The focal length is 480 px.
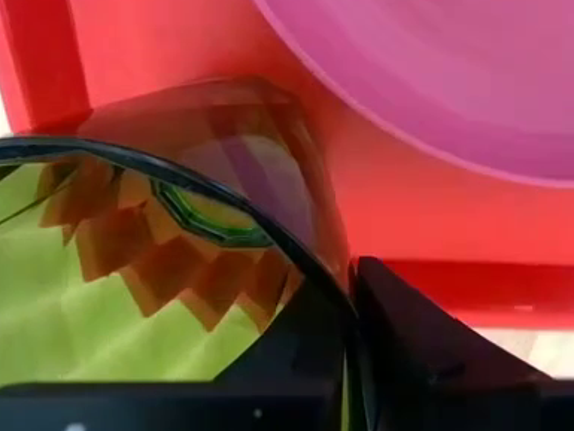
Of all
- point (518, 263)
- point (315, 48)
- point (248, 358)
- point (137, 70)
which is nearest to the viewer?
point (248, 358)

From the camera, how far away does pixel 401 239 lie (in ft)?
0.662

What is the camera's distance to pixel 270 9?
0.132 m

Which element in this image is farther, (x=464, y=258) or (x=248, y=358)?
(x=464, y=258)

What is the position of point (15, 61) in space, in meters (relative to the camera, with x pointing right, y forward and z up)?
(-0.090, 0.161, 0.051)

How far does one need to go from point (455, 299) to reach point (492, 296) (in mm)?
16

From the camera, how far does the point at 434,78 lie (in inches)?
5.92

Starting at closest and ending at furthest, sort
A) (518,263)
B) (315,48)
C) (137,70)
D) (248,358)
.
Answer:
(248,358) < (315,48) < (137,70) < (518,263)

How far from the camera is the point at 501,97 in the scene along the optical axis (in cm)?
15.2

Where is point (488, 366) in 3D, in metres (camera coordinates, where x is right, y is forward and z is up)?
(0.025, 0.060, -0.019)

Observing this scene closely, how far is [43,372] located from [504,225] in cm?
17.0

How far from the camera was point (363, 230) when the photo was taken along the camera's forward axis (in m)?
0.201

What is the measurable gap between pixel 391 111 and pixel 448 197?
63 millimetres

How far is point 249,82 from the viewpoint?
170 millimetres

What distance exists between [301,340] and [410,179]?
0.135 m

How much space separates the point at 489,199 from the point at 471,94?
0.182ft

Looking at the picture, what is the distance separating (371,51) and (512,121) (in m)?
0.051

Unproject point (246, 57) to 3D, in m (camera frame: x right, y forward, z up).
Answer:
(-0.014, 0.173, 0.057)

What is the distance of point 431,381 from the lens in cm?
5.8

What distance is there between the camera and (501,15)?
5.83 inches

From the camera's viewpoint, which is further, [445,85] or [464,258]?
[464,258]

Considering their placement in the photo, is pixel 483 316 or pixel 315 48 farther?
pixel 483 316

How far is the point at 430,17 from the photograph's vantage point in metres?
0.148
